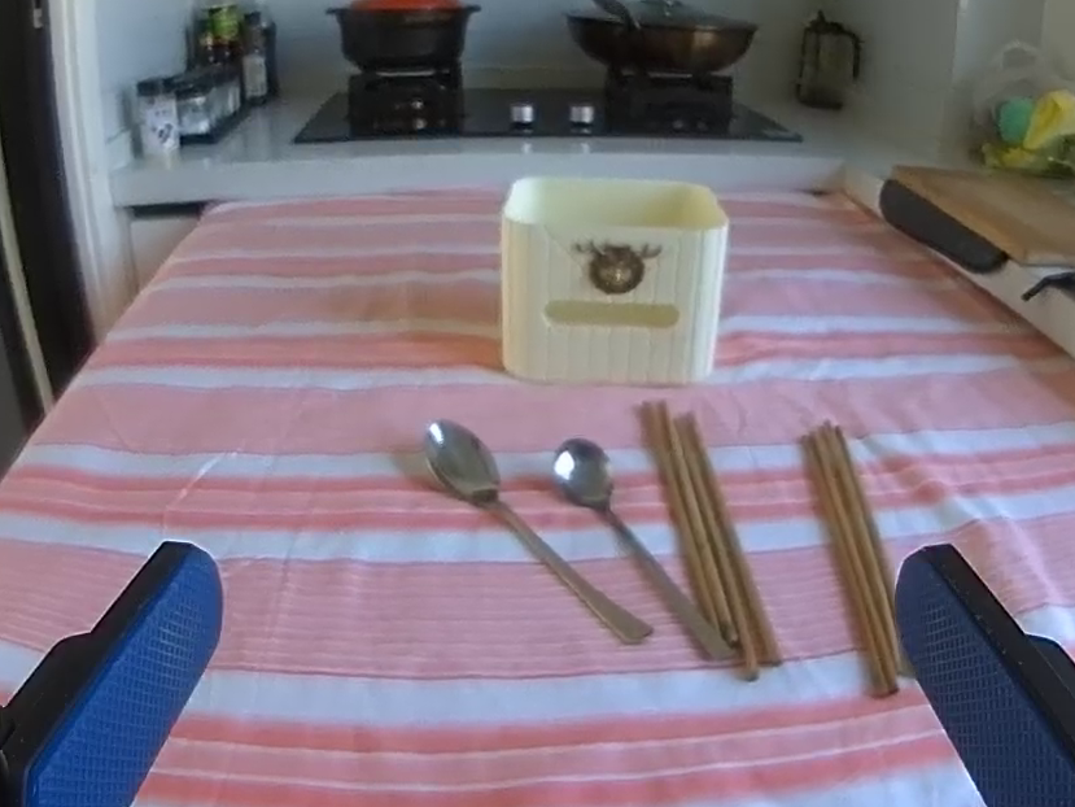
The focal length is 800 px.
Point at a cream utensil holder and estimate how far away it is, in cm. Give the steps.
Location: (610, 267)
Edge pixels: (502, 279), (721, 283)
Size in the image = √((721 - 502)² + (283 - 279)²) = 219 px
Physical size ≈ 15.7 cm
Depth = focal length × physical size / size in the image = 800 × 15.7 / 219 = 57.4 cm
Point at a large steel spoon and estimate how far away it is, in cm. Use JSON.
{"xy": [458, 461], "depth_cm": 47.8}
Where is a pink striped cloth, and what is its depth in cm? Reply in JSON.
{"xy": [422, 794], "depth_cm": 28.2}
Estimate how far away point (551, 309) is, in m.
0.58
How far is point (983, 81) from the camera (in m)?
1.11
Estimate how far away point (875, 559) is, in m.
0.42
